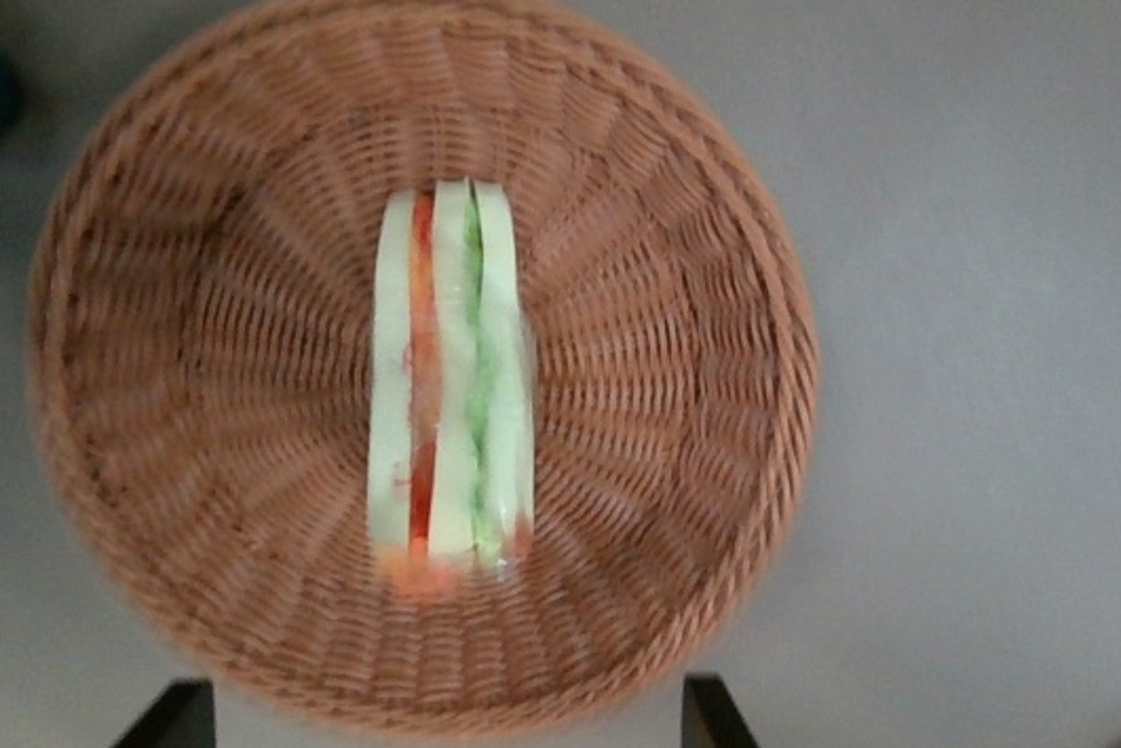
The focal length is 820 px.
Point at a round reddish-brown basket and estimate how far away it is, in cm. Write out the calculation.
Location: (203, 279)
Edge pixels: (32, 357), (815, 357)
Span in pixels = 815 - 32 = 783 px
Real span ≈ 29.3 cm
Distance = focal length · real span / span in pixels = 820 · 29.3 / 783 = 30.7 cm
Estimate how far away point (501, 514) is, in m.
0.29
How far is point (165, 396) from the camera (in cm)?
33.0
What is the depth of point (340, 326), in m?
0.34
